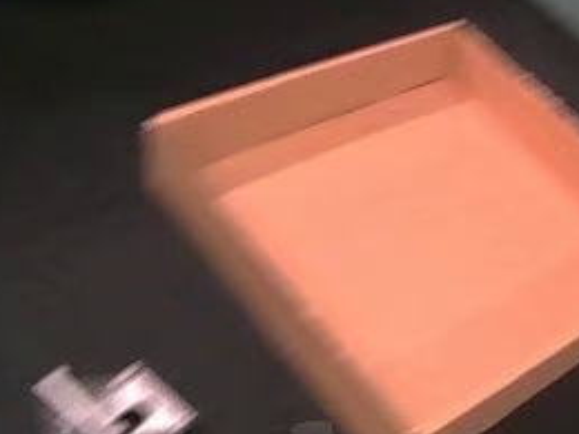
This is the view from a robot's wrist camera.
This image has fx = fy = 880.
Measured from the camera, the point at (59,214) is 16.9 inches away.
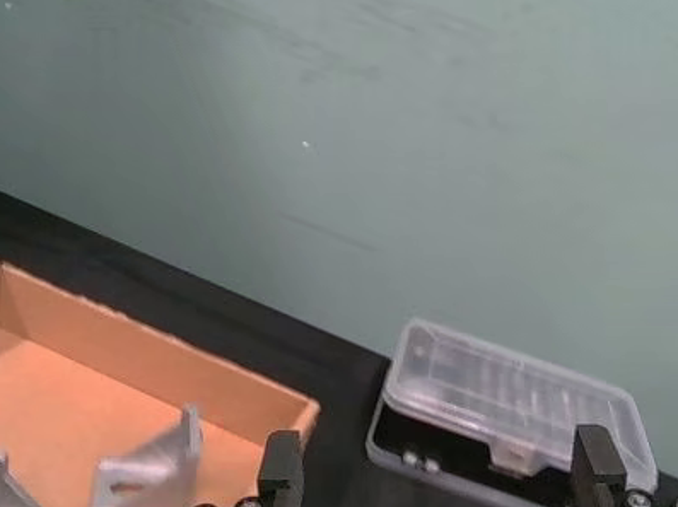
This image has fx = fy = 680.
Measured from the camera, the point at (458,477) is 14.6 inches away.
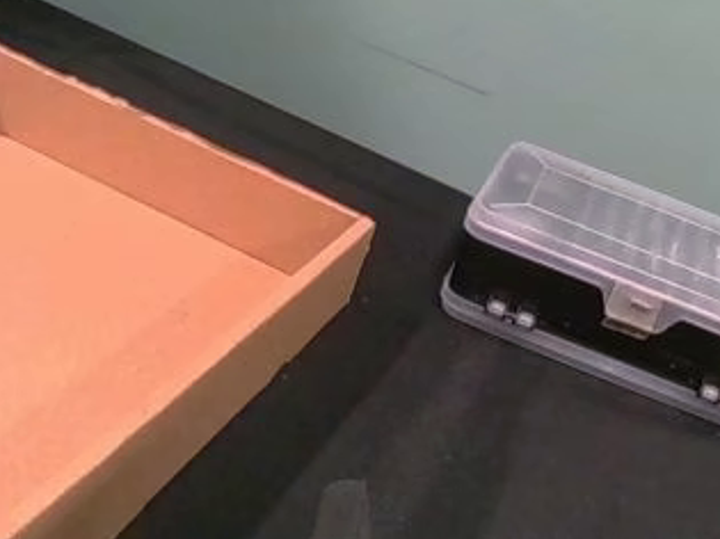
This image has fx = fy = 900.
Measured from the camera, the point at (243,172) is 14.5 inches away.
